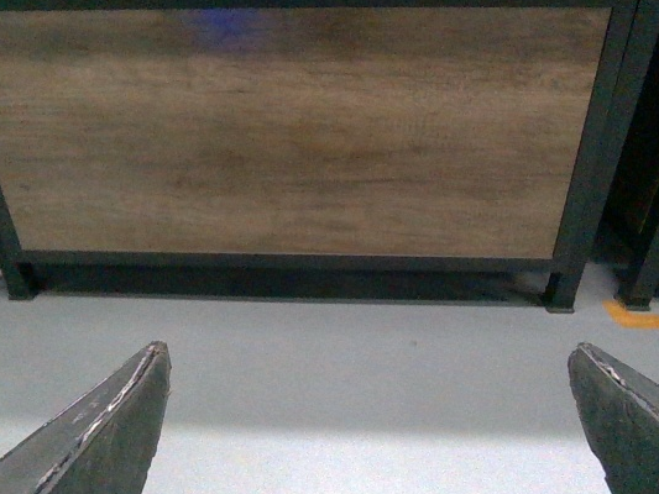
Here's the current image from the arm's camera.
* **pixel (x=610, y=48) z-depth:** 704 millimeters
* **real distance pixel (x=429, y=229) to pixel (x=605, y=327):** 364 millimeters
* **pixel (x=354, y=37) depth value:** 718 millimeters
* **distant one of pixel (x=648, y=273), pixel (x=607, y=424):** pixel (x=648, y=273)
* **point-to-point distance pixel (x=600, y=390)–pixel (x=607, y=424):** 6 millimeters
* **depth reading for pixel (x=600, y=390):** 89 millimeters
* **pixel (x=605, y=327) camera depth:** 880 millimeters
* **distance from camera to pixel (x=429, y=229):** 870 millimeters
